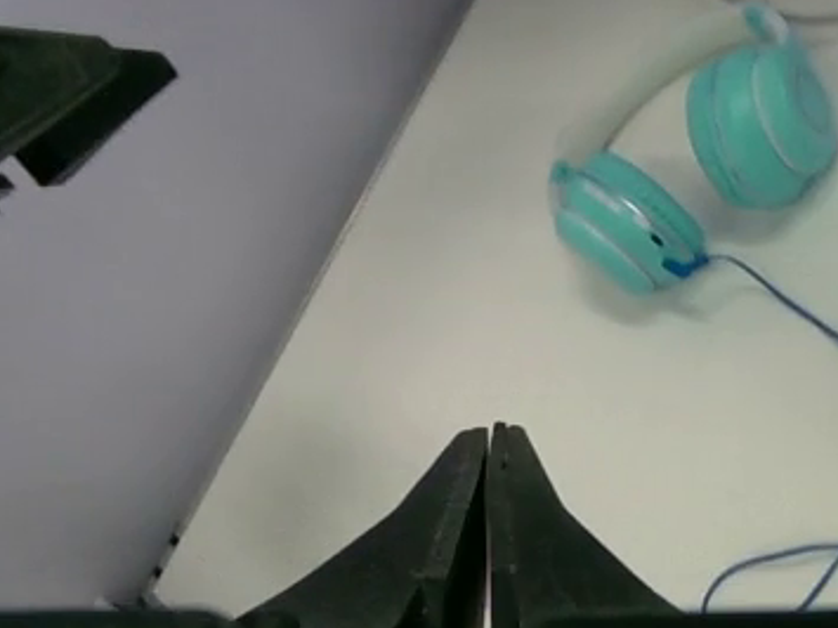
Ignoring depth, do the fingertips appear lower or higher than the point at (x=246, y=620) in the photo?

higher

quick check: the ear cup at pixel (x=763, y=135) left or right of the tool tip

right

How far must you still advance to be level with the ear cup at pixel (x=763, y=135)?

28.4 cm

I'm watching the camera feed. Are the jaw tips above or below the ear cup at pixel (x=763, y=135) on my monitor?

below

